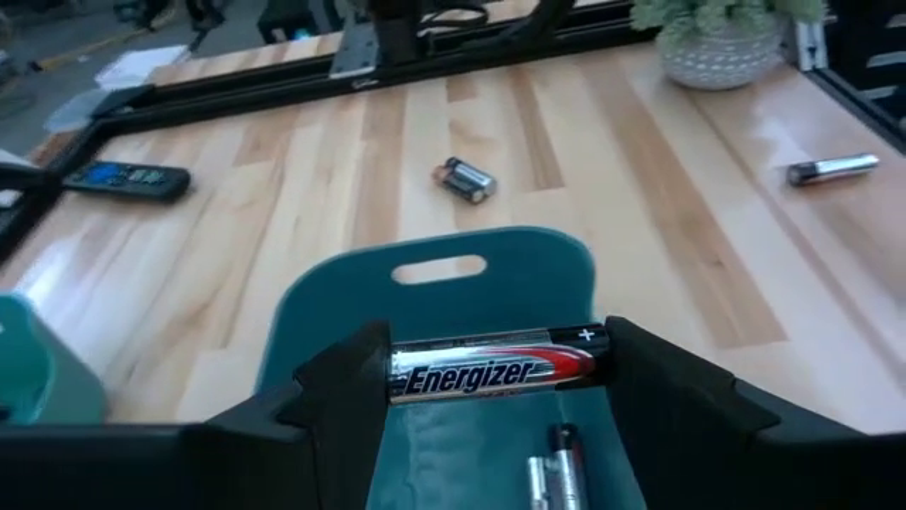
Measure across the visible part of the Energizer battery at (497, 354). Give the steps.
Real size ≈ 1.3 cm
Opposite edges: (495, 333), (501, 393)
Size in the image = √((501 - 495)² + (393 - 333)²) = 60 px
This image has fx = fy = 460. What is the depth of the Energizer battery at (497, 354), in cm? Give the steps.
Depth = focal length × real size / size in the image = 460 × 1.3 / 60 = 10.0 cm
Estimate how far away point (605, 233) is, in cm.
31.6
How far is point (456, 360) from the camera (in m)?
0.096
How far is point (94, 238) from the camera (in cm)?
40.9
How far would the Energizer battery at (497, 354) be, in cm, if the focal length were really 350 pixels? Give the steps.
Depth = focal length × real size / size in the image = 350 × 1.3 / 60 = 7.6 cm
